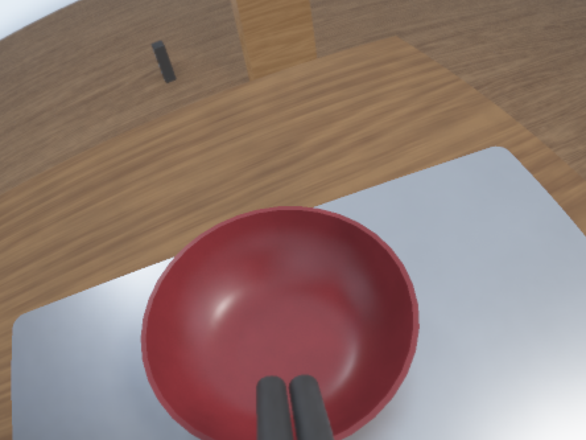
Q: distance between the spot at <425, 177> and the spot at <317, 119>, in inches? 4.6 inches
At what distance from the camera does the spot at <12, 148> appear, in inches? 75.3 inches
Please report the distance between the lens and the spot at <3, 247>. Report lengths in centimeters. 33.4 centimeters
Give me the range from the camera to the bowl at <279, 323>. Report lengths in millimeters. 250 millimeters
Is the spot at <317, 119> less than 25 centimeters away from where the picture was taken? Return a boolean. false
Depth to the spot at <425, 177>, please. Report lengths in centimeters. 31.8 centimeters
